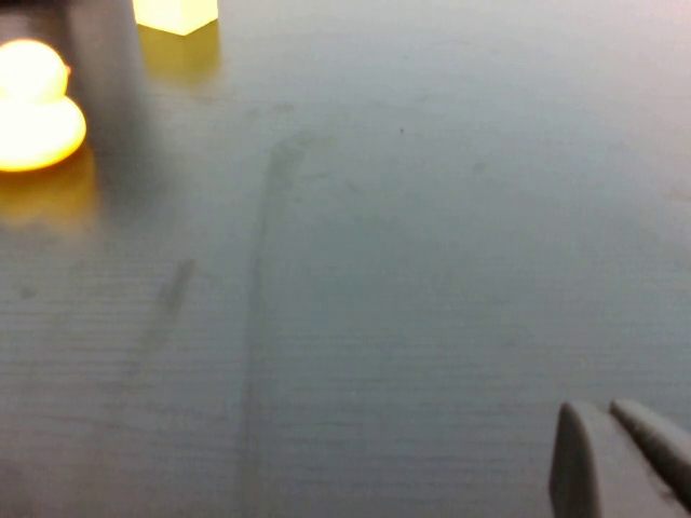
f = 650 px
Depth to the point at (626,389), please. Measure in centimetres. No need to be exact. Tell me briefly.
Roughly 29cm.

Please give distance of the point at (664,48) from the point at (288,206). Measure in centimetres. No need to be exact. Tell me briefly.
About 39cm, straight-line.

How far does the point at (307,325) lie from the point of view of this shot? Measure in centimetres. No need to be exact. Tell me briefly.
Roughly 29cm from the viewpoint.

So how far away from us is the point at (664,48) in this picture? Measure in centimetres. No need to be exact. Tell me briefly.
Around 55cm.

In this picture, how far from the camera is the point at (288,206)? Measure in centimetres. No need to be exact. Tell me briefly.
Roughly 34cm from the viewpoint.

